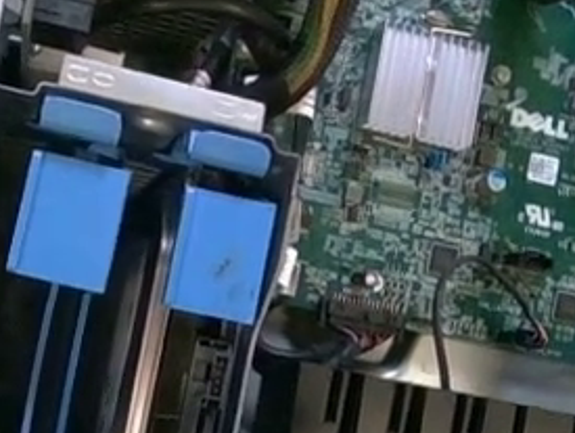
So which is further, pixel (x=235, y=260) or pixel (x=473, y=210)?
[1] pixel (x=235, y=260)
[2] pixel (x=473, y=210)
2
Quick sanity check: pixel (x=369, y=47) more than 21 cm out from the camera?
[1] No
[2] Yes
2
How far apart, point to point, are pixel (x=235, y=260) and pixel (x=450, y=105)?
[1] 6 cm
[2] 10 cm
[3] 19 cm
3
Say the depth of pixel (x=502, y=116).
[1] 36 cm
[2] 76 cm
1
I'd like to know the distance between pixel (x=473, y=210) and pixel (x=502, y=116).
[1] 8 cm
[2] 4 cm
2
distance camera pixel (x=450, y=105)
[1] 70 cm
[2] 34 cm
2
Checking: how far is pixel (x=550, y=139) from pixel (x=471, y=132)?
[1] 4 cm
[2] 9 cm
1
